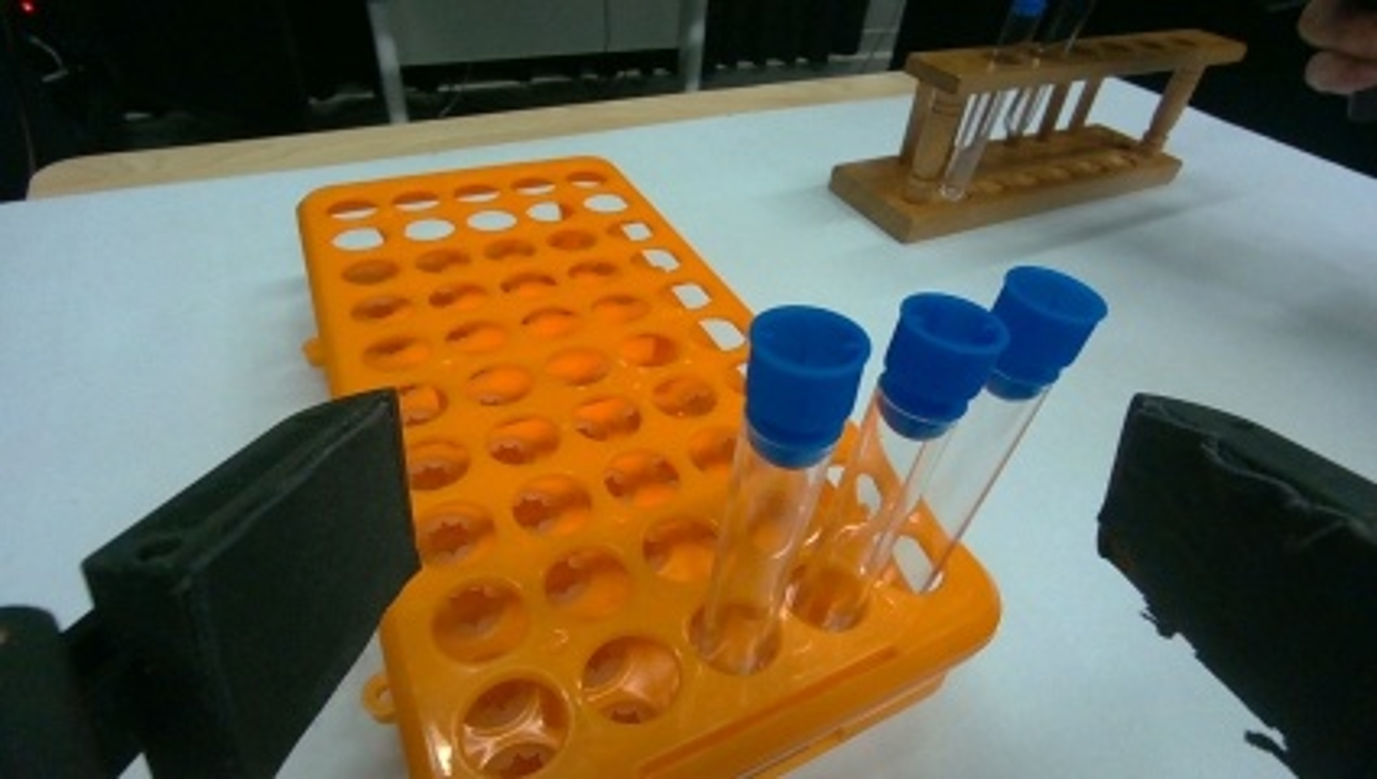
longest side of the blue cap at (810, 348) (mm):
22
